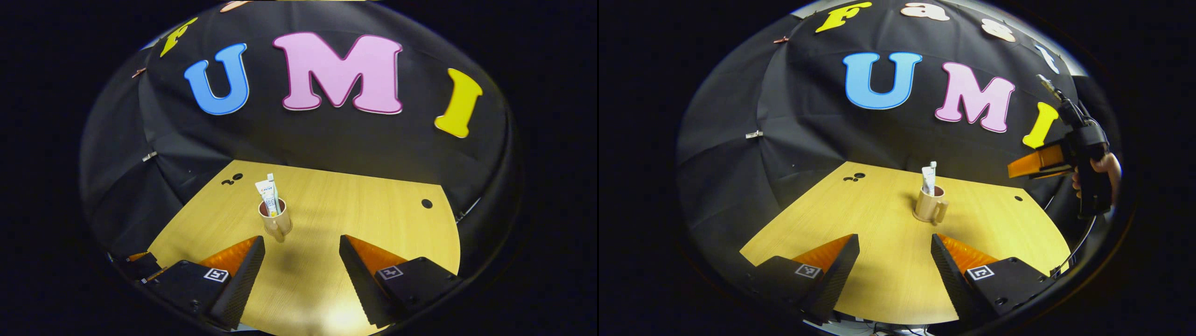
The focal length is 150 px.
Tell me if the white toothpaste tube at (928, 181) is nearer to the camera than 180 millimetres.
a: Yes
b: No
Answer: b
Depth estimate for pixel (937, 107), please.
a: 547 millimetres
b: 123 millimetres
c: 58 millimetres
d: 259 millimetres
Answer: a
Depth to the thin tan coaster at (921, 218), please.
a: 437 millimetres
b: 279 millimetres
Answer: a
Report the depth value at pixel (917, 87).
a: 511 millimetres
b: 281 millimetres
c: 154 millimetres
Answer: a
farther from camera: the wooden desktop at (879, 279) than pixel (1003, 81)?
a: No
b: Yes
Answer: a
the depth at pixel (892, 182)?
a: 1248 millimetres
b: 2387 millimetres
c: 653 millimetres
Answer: c
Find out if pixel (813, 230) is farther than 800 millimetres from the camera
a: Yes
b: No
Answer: b
